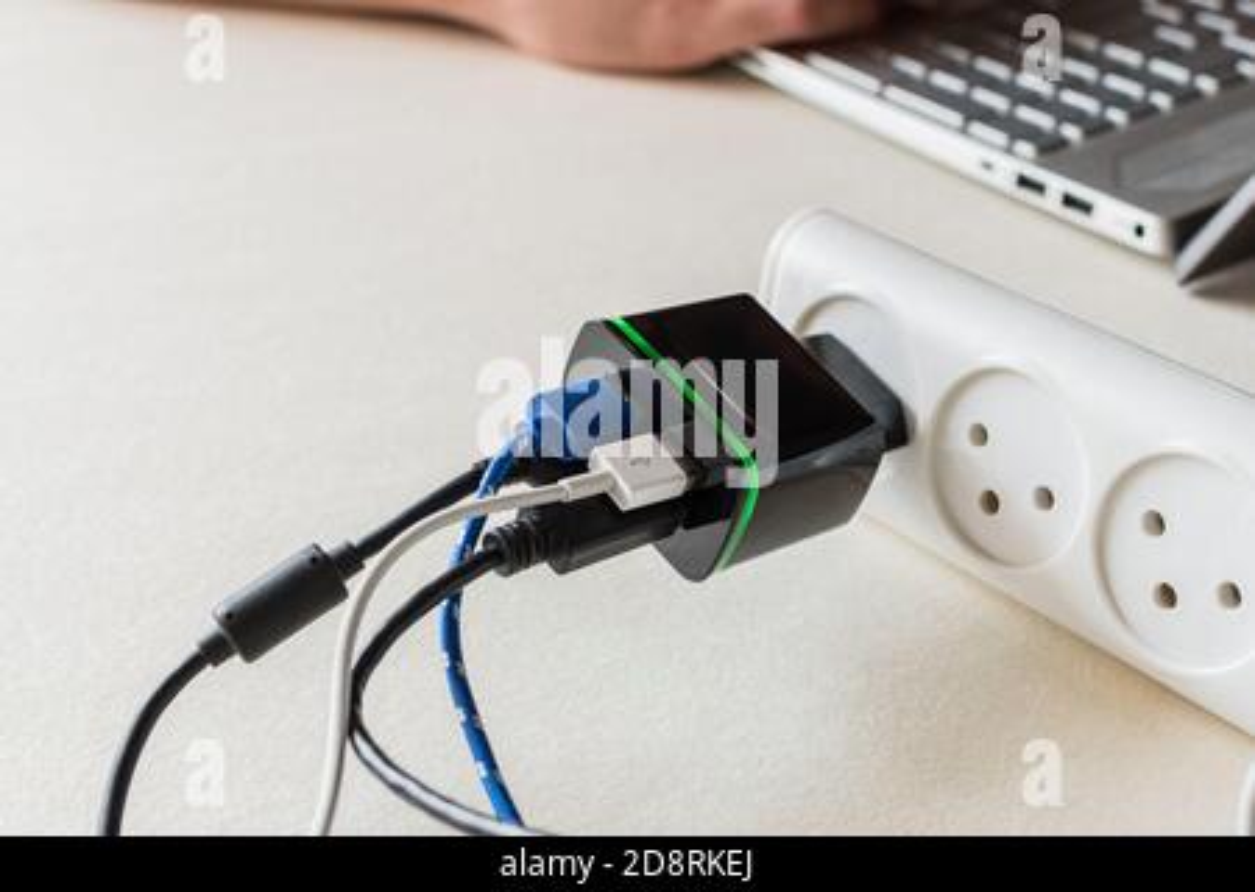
Can you tell whether the white usb connector is broader than 3 cm? True or false?
false
How far into the scene is the braided blue cable @ [458, 659], counting from the camera?
The braided blue cable @ [458, 659] has a depth from the camera of 49.4 cm.
What's the end-to-end length of the laptop key @ [927, 104]?
The true length of the laptop key @ [927, 104], not its pixel size, is 2.4 cm.
